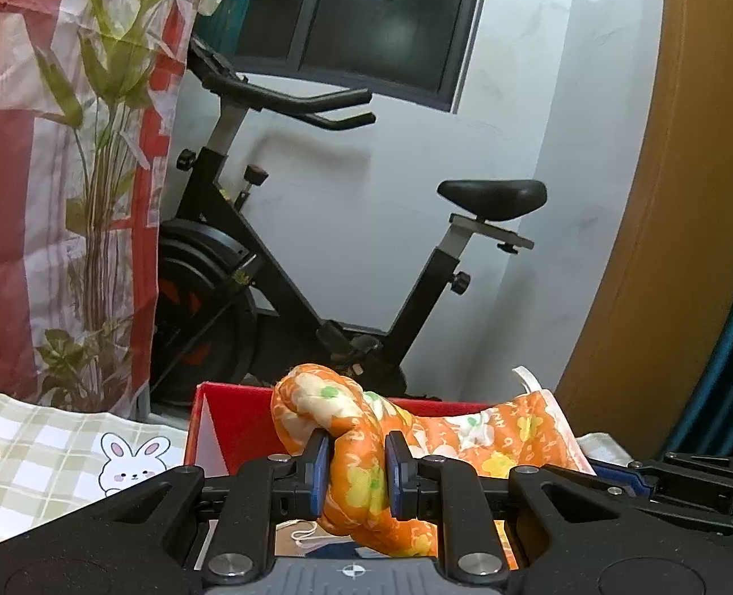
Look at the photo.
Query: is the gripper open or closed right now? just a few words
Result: partly closed, pinching the cloth
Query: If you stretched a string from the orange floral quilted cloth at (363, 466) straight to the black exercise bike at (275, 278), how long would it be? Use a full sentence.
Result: The real-world distance between the orange floral quilted cloth at (363, 466) and the black exercise bike at (275, 278) is approximately 88.1 centimeters.
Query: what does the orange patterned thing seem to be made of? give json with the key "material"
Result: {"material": "fabric"}
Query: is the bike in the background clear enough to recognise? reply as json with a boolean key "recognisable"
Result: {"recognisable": true}
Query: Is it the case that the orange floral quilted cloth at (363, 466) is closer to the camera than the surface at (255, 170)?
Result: yes
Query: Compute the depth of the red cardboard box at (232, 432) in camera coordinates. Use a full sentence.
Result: From the viewpoint of this photo, the red cardboard box at (232, 432) is 29.2 centimeters away.
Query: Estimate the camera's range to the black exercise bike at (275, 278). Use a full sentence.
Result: Relative to the camera, the black exercise bike at (275, 278) sits at a depth of 97.9 centimeters.
